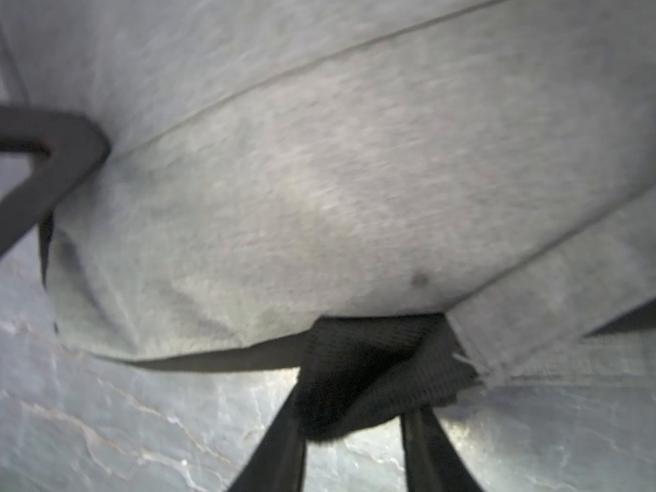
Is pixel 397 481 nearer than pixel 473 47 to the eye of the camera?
No

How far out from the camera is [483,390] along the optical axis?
0.327 feet

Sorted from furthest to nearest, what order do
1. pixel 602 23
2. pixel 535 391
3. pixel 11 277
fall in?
1. pixel 11 277
2. pixel 535 391
3. pixel 602 23

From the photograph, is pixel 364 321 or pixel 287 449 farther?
pixel 364 321

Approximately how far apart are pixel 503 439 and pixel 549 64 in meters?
0.111

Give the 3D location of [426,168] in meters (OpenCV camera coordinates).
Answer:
(0.028, -0.021, 0.081)

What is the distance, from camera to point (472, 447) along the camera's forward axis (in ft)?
0.336

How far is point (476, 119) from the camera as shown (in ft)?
0.252

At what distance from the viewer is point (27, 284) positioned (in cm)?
15.6

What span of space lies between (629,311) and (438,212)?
0.062m

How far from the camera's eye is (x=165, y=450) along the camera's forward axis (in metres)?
0.142

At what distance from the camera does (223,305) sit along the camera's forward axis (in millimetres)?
113

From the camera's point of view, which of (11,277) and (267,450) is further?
(11,277)

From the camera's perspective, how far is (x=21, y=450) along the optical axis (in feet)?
0.553

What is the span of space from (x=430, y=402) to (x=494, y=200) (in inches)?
2.27

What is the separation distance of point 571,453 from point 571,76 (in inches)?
4.34

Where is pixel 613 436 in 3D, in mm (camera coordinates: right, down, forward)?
(93, 58, 90)

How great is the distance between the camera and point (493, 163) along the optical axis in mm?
78

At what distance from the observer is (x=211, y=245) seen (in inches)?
4.10

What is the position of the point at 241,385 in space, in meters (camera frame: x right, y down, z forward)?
(-0.035, 0.054, 0.127)

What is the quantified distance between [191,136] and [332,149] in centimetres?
4.7

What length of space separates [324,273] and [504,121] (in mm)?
66

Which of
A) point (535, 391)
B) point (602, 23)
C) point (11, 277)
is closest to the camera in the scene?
point (602, 23)
